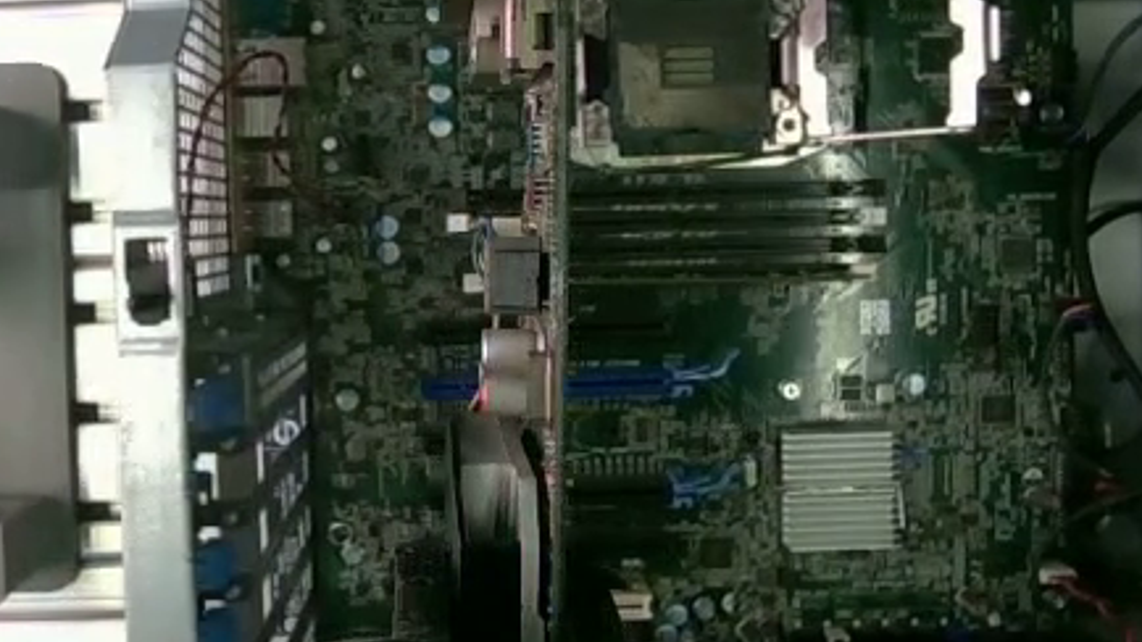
2.8 cm of clearance, enough for the small silver heatsink? Return a boolean. False
